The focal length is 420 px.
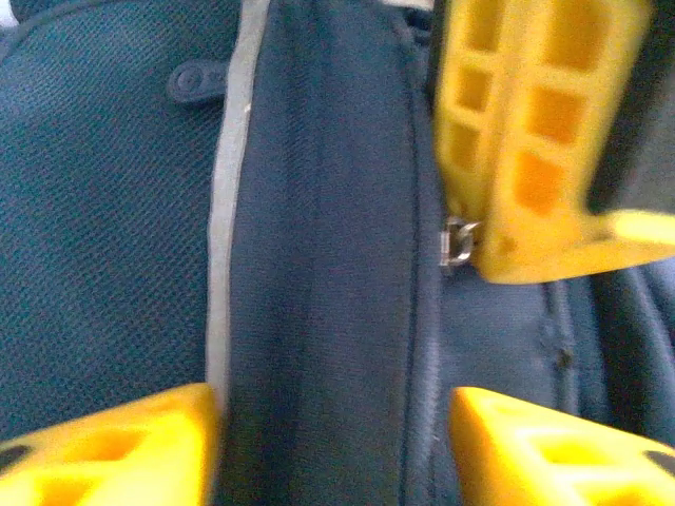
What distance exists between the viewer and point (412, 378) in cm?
7.9

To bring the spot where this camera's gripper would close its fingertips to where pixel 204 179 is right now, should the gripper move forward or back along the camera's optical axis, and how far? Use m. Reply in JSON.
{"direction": "forward", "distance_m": 0.024}

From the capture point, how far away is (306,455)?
9.4 cm

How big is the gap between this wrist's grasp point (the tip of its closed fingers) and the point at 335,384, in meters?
0.006

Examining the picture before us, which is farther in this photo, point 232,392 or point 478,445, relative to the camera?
point 232,392

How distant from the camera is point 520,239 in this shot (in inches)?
2.92

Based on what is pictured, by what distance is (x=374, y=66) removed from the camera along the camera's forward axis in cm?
9.8

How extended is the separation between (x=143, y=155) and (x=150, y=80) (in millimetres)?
25

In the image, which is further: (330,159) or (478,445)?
(330,159)

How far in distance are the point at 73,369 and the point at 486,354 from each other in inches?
4.22

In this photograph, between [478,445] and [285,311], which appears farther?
[285,311]

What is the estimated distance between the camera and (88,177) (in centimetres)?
12.3

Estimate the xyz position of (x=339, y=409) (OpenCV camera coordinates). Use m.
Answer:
(0.002, 0.033, 0.090)

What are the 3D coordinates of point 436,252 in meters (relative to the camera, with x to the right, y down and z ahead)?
(0.021, -0.001, 0.083)

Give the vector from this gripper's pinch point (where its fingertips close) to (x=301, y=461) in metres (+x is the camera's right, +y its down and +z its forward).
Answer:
(-0.008, 0.013, 0.001)

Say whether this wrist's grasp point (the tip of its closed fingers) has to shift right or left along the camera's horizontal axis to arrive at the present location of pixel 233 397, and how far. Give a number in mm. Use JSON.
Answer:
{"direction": "left", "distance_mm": 24}

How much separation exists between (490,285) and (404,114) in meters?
0.048

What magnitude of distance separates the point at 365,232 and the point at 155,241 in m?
0.060

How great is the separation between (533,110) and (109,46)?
13.2cm

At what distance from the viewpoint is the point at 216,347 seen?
0.102 m

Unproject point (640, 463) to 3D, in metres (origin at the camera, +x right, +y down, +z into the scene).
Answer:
(0.046, 0.031, 0.061)

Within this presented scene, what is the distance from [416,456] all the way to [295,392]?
32mm

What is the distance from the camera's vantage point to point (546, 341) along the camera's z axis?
104 mm

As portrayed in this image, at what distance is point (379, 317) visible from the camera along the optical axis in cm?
8.7

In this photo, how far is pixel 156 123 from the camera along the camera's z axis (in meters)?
0.125
